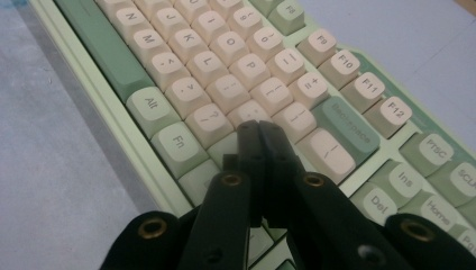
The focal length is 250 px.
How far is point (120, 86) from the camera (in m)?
0.117
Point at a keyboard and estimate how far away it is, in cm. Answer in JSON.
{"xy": [189, 66], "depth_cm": 13.0}
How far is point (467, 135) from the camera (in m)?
0.188
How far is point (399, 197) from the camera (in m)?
0.113
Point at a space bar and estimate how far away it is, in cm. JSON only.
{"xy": [126, 75], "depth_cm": 11.8}
